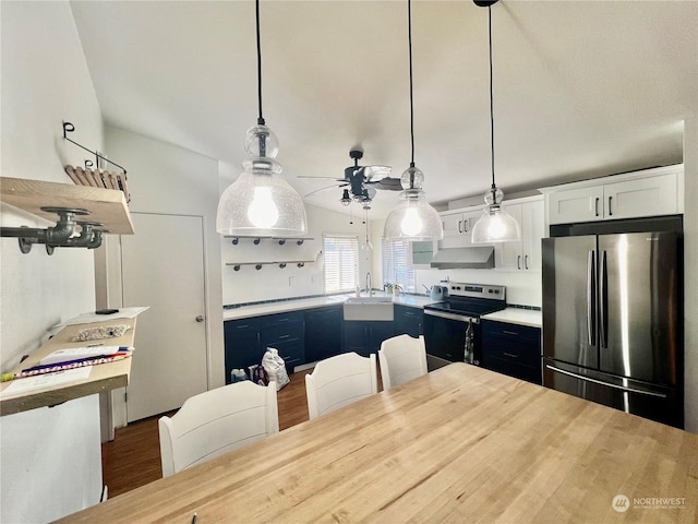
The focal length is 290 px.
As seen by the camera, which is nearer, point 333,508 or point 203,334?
point 333,508

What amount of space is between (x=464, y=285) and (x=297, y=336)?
235cm

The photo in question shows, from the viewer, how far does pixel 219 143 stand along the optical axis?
264 cm

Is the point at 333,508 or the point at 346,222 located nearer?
the point at 333,508

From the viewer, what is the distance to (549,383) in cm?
250

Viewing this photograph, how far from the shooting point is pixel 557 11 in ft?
4.00

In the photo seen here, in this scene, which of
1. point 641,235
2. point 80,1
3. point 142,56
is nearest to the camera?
point 80,1

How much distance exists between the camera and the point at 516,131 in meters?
2.03

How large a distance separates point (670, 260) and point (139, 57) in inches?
140

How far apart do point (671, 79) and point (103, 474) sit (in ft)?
14.1

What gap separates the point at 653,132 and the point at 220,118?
3011mm

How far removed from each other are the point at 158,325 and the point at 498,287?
12.4 ft

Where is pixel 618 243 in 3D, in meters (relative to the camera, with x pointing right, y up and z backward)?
(1.98, 0.13, -2.10)

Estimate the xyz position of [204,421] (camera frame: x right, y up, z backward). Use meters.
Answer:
(-0.57, -0.64, -1.14)

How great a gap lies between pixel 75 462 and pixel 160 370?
5.52ft

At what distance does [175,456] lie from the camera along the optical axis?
101 cm

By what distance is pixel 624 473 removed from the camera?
91 centimetres

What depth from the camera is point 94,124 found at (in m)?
2.03

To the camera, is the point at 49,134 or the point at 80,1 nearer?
the point at 49,134

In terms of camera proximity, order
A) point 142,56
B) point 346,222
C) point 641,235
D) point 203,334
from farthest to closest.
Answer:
point 346,222 → point 203,334 → point 641,235 → point 142,56

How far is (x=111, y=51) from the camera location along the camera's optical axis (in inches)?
64.9

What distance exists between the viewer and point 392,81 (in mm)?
1673

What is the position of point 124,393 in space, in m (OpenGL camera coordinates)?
(-2.09, -1.23, -2.67)
